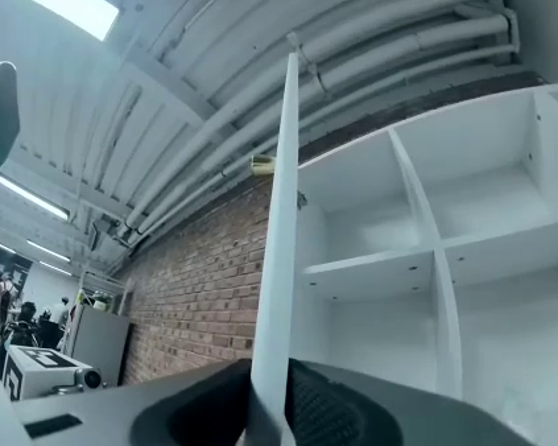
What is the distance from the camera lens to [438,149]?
0.423 metres

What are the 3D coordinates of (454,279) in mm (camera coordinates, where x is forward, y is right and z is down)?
(315, 350, 93)

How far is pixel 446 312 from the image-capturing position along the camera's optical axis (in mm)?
190

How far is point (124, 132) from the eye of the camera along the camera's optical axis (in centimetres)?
144.6

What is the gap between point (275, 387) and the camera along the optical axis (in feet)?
0.256

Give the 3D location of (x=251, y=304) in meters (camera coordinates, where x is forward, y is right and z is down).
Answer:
(0.786, -0.117, 0.340)

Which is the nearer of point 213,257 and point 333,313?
point 333,313

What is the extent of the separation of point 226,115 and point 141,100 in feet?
2.816

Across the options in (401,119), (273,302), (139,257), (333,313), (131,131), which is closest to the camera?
(273,302)

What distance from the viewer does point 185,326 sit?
991 millimetres

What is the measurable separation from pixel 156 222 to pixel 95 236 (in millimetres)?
1649

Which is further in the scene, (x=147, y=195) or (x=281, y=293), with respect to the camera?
(x=147, y=195)

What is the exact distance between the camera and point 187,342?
90.7cm

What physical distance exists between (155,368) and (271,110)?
5.719 ft

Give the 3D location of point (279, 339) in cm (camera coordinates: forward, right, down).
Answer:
(8.7, 0.0, 5.7)

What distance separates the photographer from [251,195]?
4.058ft

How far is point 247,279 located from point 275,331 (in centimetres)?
83.0

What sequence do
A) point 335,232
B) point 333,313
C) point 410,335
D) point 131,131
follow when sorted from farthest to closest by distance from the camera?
1. point 131,131
2. point 335,232
3. point 333,313
4. point 410,335

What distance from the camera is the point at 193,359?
81.4 centimetres

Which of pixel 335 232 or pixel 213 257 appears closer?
pixel 335 232

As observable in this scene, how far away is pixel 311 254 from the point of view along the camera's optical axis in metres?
0.519

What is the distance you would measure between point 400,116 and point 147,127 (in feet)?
5.696

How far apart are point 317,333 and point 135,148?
206.1 cm
